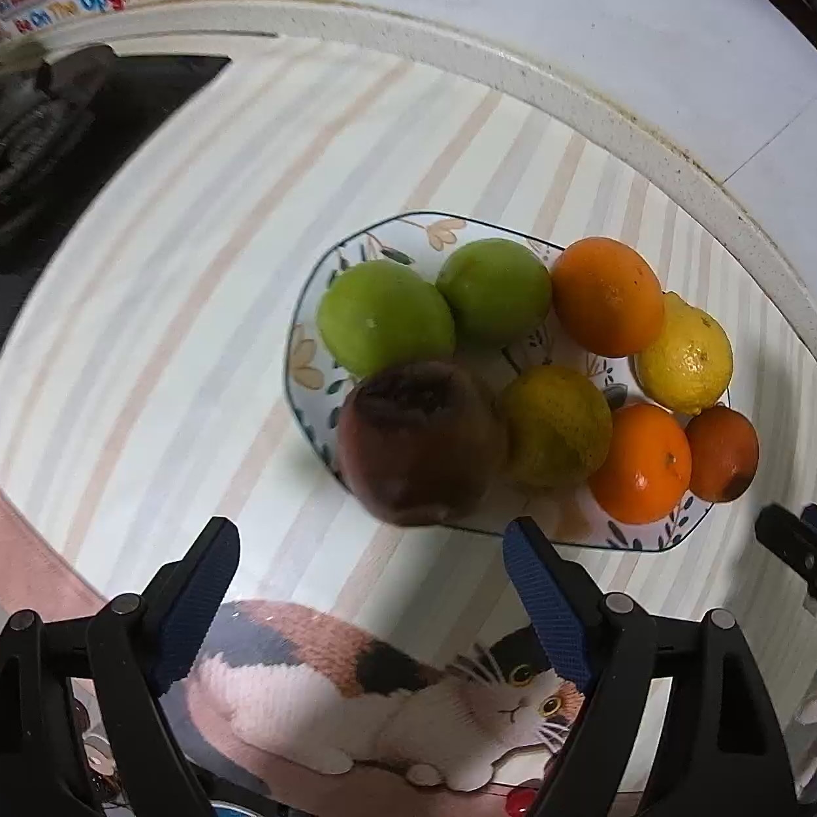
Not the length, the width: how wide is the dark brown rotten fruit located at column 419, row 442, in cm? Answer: 6.2 cm
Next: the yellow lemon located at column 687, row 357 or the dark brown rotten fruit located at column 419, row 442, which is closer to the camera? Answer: the dark brown rotten fruit
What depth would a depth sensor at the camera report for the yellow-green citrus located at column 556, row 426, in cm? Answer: 14.3 cm
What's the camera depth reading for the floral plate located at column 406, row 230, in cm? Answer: 19.6 cm
